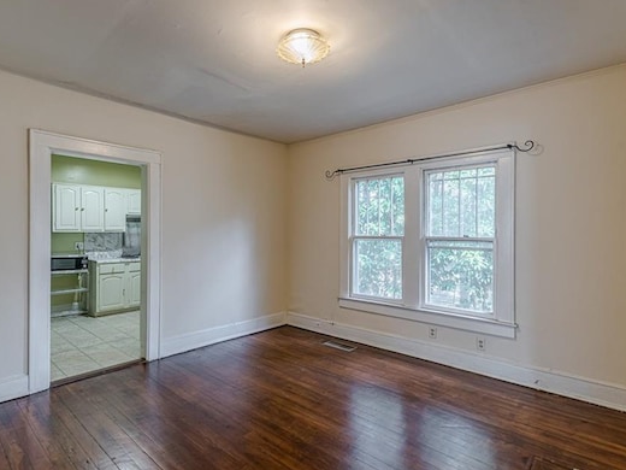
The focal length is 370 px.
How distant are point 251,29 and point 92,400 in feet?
9.82

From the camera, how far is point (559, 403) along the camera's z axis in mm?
3031

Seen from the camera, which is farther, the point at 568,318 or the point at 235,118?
the point at 235,118

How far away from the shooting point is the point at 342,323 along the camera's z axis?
4766 mm

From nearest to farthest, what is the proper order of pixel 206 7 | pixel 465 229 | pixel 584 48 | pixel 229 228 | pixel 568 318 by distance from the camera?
pixel 206 7 < pixel 584 48 < pixel 568 318 < pixel 465 229 < pixel 229 228

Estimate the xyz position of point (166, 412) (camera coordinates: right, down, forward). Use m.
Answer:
(-1.09, 1.32, 2.77)

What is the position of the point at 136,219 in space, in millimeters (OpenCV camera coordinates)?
(-3193, -275, 6634)

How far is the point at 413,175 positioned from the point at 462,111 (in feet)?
2.55

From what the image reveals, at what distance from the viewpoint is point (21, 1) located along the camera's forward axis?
1995 mm

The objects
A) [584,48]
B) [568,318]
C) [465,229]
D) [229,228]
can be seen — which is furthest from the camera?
[229,228]

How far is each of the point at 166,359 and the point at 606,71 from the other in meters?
4.70

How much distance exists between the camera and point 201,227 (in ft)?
14.2

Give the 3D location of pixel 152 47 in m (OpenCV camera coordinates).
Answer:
(-1.11, -1.30, 2.52)

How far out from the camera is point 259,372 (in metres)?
3.58

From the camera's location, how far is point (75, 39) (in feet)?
7.88

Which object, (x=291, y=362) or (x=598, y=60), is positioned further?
(x=291, y=362)

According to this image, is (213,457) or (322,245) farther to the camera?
(322,245)

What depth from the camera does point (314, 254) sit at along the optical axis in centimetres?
508

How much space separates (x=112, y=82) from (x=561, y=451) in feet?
13.9

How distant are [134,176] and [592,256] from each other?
6.63 metres

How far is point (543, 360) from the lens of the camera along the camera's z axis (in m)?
3.30

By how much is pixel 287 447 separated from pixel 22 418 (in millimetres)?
1936

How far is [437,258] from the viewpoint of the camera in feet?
13.0
